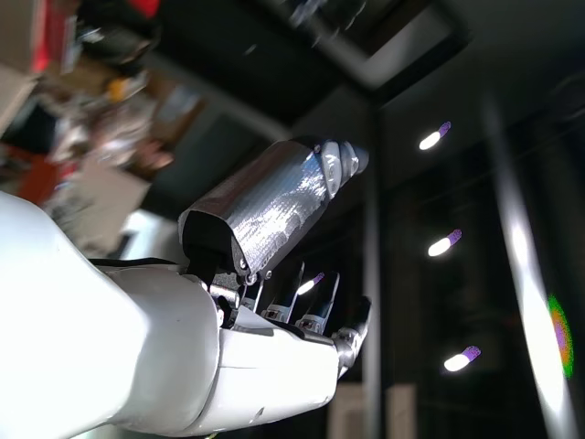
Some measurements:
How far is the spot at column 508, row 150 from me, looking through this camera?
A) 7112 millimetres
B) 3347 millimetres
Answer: B
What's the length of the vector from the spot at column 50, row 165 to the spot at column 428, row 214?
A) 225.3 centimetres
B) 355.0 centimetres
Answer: B
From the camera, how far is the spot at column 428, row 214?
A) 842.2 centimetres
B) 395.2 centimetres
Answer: B
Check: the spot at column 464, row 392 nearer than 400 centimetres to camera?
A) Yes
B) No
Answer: A
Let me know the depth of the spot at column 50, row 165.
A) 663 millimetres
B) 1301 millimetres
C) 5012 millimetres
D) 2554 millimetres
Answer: B
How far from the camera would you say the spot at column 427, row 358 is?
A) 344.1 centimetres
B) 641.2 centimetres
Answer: A
